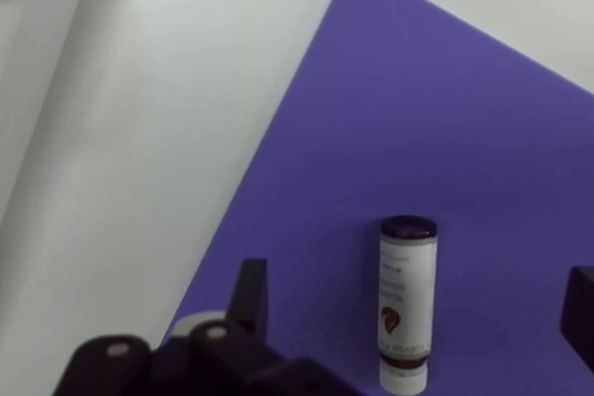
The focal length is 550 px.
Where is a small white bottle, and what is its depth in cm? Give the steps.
Position in the image: (407, 300)
Edge pixels: (378, 304), (433, 307)
Size in the image = √((433 − 378)² + (307 − 304)²) = 55 px
Actual size ≈ 2.4 cm
Depth = focal length × actual size / size in the image = 550 × 2.4 / 55 = 24.0 cm
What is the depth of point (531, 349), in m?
0.27
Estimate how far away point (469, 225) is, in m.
0.25
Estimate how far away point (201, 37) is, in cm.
23.6
